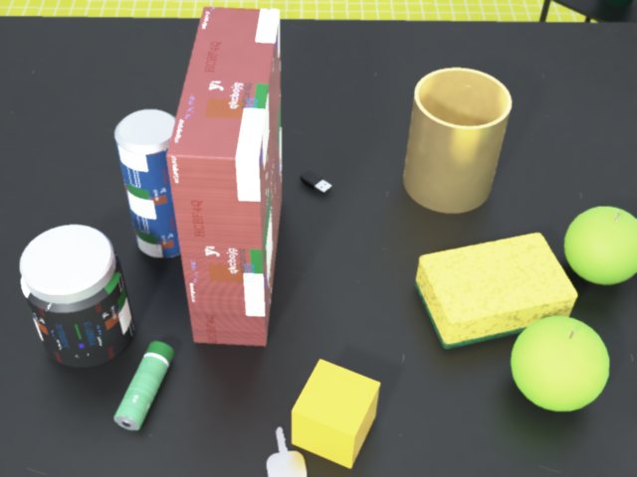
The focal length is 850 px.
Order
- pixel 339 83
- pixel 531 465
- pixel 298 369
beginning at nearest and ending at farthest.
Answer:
pixel 531 465 → pixel 298 369 → pixel 339 83

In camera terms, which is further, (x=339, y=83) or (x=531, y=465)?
(x=339, y=83)

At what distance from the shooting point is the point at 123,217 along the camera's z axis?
2.607ft

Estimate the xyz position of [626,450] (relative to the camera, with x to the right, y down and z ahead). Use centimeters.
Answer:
(23.4, 16.2, 64.4)

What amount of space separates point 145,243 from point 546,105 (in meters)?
0.46

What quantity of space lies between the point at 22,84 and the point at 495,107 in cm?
50.8

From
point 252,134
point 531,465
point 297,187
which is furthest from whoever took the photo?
point 297,187

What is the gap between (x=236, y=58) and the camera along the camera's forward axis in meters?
0.62

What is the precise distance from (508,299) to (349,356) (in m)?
0.14

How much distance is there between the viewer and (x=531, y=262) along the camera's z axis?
71.7 centimetres

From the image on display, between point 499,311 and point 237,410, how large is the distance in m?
0.22

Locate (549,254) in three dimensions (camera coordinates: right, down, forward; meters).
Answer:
(0.198, 0.014, 0.724)

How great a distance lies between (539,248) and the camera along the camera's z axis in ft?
2.39

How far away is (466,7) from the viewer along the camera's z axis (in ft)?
7.84

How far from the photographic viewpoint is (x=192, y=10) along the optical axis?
7.708 ft

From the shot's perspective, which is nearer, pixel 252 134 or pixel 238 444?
pixel 252 134

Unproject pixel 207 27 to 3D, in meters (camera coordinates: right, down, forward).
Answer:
(-0.084, -0.160, 0.642)

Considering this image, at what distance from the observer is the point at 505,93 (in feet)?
2.51

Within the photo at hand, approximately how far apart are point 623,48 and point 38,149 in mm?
670

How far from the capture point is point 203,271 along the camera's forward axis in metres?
0.63

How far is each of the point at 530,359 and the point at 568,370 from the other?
0.03m

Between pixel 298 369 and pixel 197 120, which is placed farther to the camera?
pixel 298 369

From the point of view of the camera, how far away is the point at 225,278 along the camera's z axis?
2.087ft
